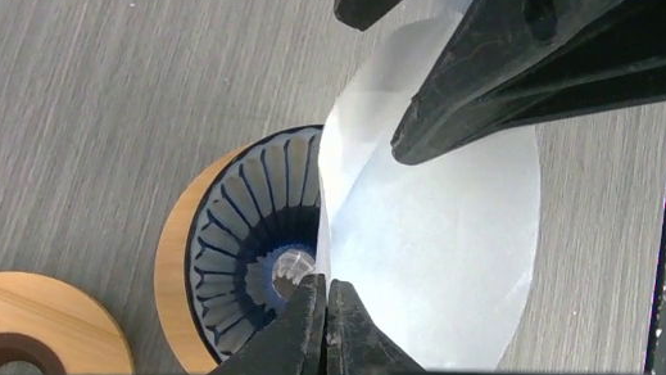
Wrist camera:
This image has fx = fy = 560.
Figure out whether the white paper coffee filter at (433, 231) lies left or right of the hand.
A. right
B. left
Answer: A
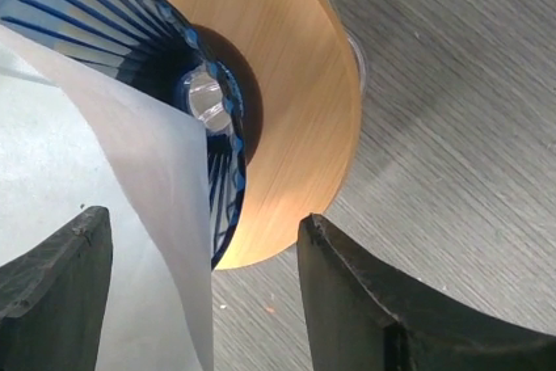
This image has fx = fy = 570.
Figure out whether the dripper at (99, 16) lies left or right of the hand.
A. left
B. right
Answer: A
